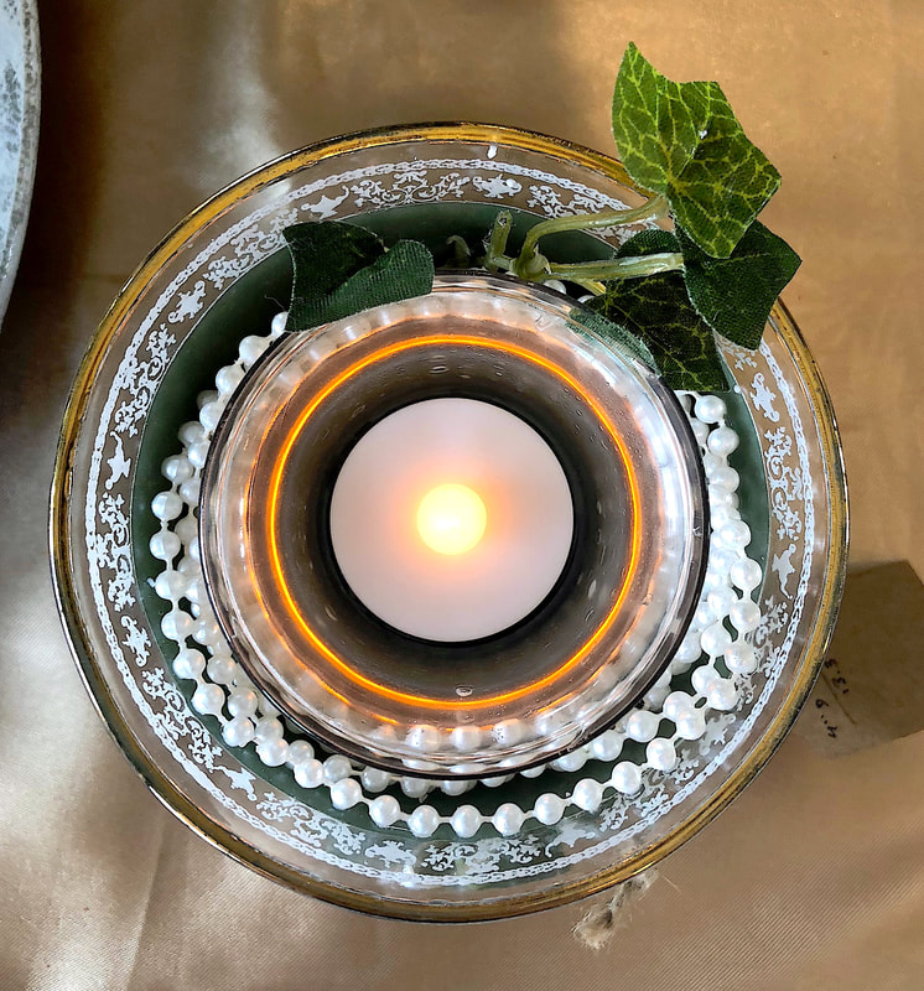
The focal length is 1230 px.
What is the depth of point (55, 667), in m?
0.223
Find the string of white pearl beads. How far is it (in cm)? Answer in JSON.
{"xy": [368, 784], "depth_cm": 19.2}
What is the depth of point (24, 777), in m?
0.223
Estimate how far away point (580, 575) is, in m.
0.198
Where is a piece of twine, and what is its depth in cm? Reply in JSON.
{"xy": [612, 911], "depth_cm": 22.4}
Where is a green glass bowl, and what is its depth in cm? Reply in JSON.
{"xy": [206, 335], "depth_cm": 19.2}
